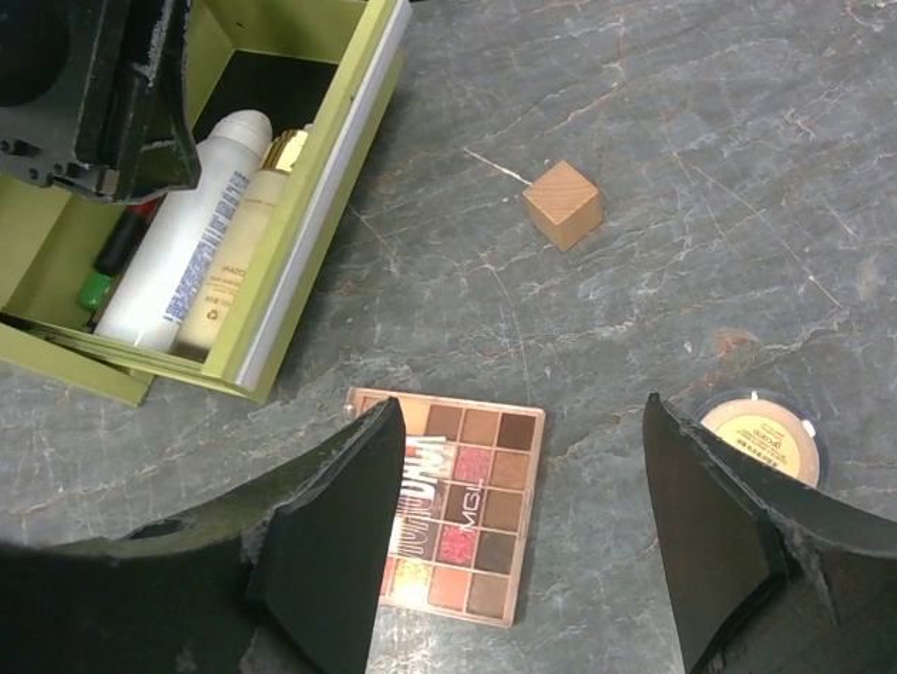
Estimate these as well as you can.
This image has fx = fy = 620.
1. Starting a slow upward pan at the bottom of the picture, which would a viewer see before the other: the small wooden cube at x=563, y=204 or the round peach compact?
the round peach compact
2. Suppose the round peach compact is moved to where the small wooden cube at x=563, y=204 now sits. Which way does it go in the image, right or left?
left
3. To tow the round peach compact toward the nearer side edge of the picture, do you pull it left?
no
